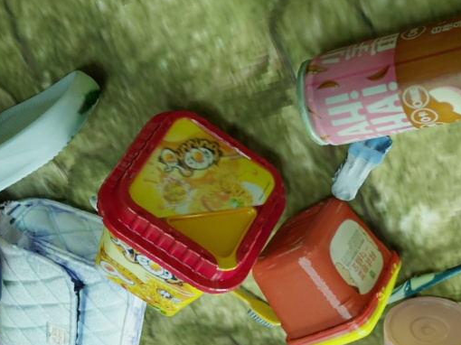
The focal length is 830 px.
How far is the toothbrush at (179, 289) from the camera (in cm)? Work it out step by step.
Opposite edges: (102, 231), (278, 325)
Actual span across the line of sight ≈ 16.6 cm
Apparent span = √((278 − 102)² + (325 − 231)²) = 200 px
Depth = focal length × actual span ÷ apparent span = 830 × 16.6 ÷ 200 = 68.9 cm
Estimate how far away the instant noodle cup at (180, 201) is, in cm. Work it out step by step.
Opposite edges: (237, 140), (135, 295)
Actual span across the line of sight ≈ 13.6 cm
Apparent span = √((237 − 135)² + (295 − 140)²) = 186 px
Depth = focal length × actual span ÷ apparent span = 830 × 13.6 ÷ 186 = 60.7 cm
